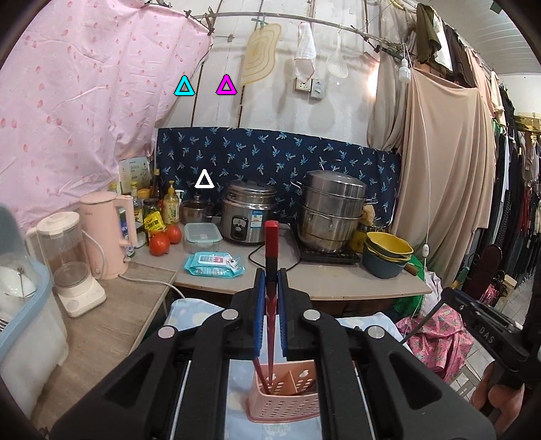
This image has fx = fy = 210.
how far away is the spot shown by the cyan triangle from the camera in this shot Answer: 37.5 in
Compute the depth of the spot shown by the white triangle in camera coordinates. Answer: 43.6 in
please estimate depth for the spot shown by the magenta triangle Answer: 40.1 in
